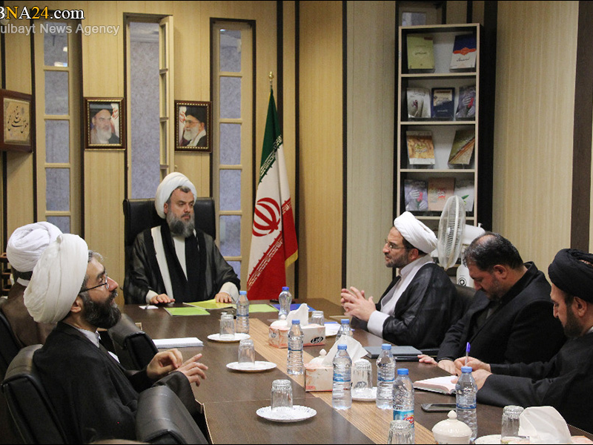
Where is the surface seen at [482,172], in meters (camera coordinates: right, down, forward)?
(1.55, -0.42, 5.84)

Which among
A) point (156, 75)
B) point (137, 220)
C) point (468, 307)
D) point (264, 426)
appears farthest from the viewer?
point (156, 75)

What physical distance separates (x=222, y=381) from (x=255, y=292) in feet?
11.6

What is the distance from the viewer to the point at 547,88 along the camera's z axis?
5.04 m

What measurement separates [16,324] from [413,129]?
3700 millimetres

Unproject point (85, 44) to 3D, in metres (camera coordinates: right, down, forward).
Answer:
(-1.82, -1.54, 6.13)

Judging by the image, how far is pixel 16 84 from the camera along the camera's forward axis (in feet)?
19.7

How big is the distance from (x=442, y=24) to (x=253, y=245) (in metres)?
2.44

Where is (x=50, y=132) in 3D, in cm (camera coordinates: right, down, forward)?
(-213, -78, 615)

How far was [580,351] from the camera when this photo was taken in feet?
7.88

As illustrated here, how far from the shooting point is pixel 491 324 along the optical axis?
327 centimetres

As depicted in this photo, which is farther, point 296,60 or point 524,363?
point 296,60

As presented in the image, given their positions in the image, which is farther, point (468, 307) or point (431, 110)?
point (431, 110)

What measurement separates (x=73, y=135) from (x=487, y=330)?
167 inches

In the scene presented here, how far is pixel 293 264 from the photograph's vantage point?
6.65 meters

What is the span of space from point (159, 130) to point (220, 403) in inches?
192

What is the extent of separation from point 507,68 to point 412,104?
0.80 m

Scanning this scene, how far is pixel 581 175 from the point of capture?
181 inches

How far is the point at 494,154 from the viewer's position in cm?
580

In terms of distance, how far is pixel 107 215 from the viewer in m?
6.25

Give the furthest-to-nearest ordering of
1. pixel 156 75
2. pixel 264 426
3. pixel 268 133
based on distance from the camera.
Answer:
pixel 156 75
pixel 268 133
pixel 264 426

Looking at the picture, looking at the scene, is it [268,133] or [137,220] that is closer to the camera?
[137,220]

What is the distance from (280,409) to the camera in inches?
86.6
